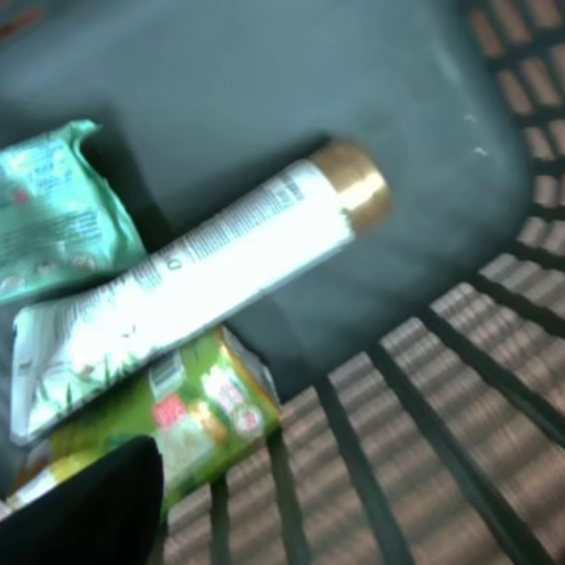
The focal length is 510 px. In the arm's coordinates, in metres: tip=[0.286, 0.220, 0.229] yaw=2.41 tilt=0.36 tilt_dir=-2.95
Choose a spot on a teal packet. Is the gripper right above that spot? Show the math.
Teal packet: at (2, 226)
Where the gripper would land: (276, 278)
Error right in the image ≈ -0.131 m
Error up in the image ≈ 0.033 m
Image right, in the arm's axes = (cos(yaw), sin(yaw)) = (cos(2.41), sin(2.41)) = (-0.744, 0.668)
Image up, in the arm's axes = (-sin(yaw), cos(yaw)) = (-0.668, -0.744)
Move = error right · image right + error up · image up = -0.131 · (-0.744, 0.668) + 0.033 · (-0.668, -0.744) = (0.075, -0.112) m
New position = tip + move = (0.286, 0.220) + (0.075, -0.112) = (0.361, 0.108) m
Distance to move = √(0.075² + (-0.112)²) = 0.135 m
Lined up (within 0.02 m)? 0.135 ≥ 0.02, so no
